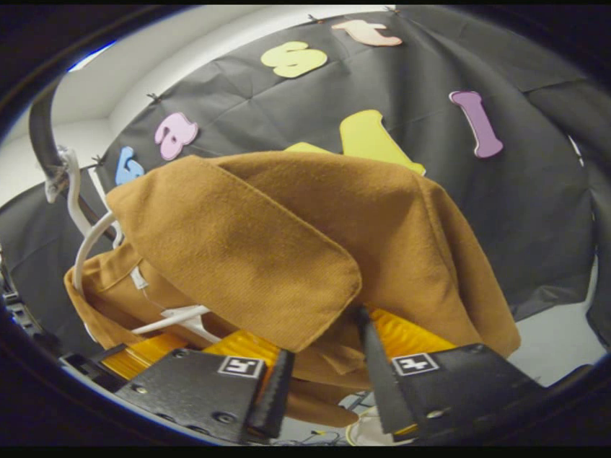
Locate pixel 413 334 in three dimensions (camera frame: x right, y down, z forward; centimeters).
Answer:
(5.6, 6.3, 9.1)

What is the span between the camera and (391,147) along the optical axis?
1.781ft

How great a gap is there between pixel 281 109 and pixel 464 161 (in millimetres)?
574

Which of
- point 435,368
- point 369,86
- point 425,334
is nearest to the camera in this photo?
point 435,368

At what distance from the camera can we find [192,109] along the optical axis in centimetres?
57.3

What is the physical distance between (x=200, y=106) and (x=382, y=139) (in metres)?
0.632

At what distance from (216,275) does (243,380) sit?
0.058 m

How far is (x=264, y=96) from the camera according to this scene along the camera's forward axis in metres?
0.533

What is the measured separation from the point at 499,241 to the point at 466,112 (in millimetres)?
535

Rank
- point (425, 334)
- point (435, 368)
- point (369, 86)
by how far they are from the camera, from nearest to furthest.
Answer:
point (435, 368), point (425, 334), point (369, 86)

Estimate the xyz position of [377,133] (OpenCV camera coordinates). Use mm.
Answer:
(194, -308, 531)

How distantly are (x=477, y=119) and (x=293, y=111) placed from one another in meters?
0.563

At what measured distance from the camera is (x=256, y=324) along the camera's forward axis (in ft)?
0.320

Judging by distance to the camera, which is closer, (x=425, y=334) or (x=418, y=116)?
(x=425, y=334)

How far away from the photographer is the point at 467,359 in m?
0.052

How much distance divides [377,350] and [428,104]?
0.677 m

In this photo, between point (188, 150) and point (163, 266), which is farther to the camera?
point (188, 150)

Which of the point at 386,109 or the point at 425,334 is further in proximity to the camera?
the point at 386,109

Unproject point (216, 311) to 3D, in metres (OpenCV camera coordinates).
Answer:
(-0.046, 0.046, 0.096)

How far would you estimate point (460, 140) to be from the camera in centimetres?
45.8

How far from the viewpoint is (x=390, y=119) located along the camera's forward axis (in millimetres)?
501

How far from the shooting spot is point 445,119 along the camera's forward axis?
0.444 meters

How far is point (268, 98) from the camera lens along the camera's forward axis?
21.06 inches
